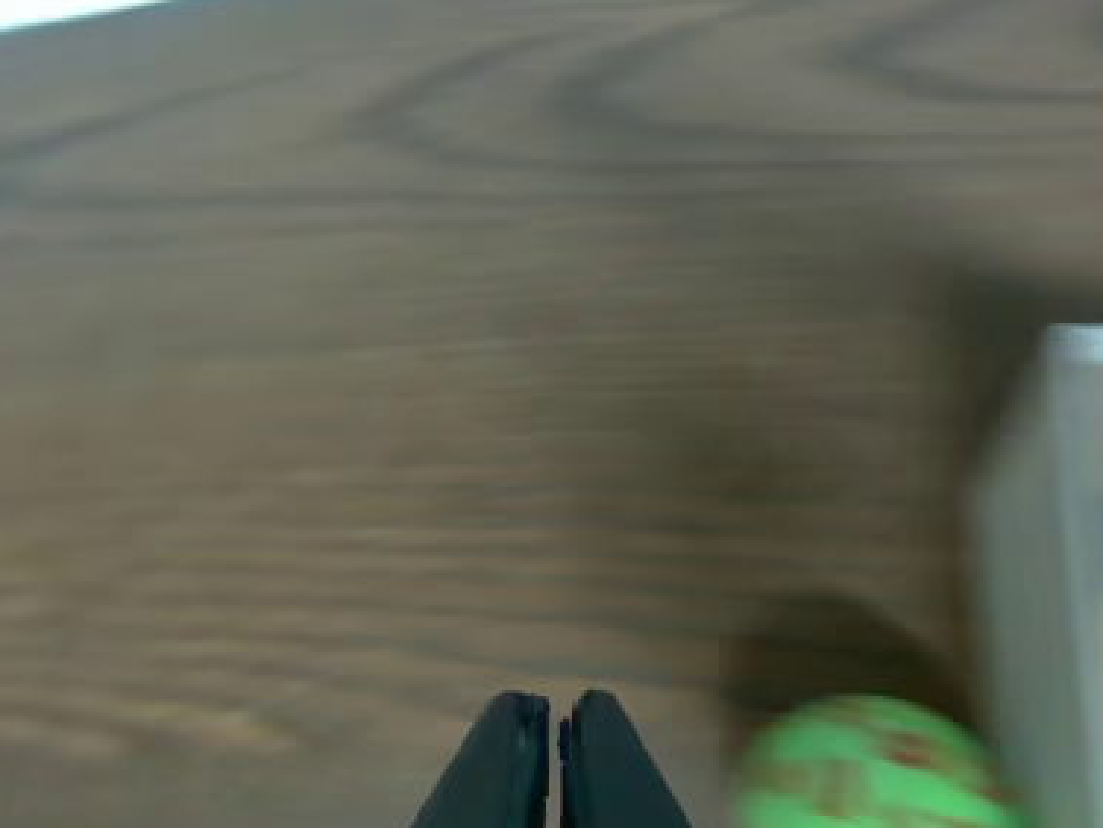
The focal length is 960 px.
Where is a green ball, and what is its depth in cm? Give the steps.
Pixel: (878, 820)
Opposite edges: (740, 814), (1016, 814)
Size in pixels = 1016 - 740 = 276 px
True size ≈ 6.1 cm
Depth = focal length · true size / size in pixels = 960 · 6.1 / 276 = 21.2 cm
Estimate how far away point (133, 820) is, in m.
0.303
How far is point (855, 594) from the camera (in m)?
0.288
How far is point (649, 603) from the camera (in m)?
0.300
